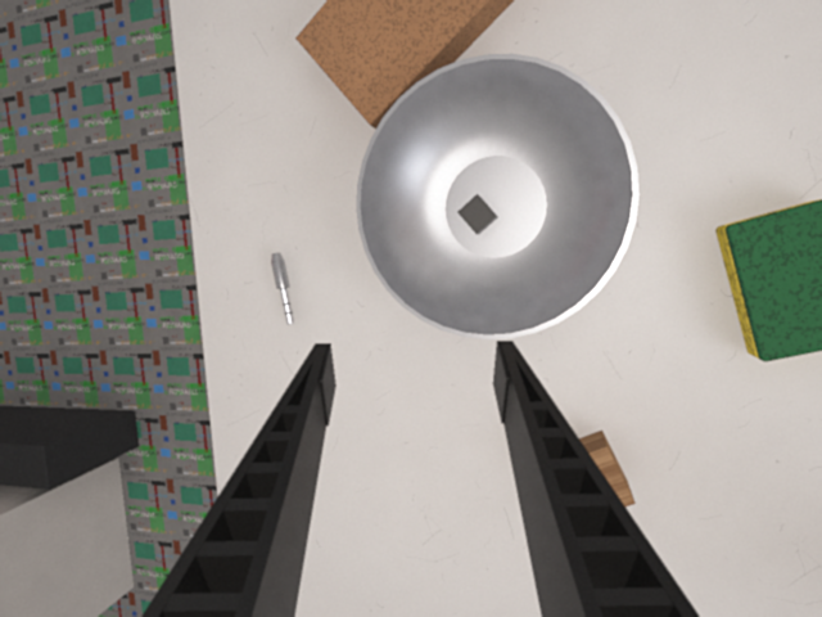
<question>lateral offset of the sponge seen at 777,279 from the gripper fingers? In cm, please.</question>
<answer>21.8 centimetres right</answer>
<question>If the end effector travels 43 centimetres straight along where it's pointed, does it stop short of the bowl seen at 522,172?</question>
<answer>nope</answer>
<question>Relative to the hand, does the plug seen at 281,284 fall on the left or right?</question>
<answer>left</answer>
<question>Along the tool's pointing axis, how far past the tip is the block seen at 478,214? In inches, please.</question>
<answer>8.8 inches</answer>
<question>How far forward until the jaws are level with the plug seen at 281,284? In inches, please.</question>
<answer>9.7 inches</answer>
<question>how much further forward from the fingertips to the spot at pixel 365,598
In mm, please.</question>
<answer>126 millimetres</answer>
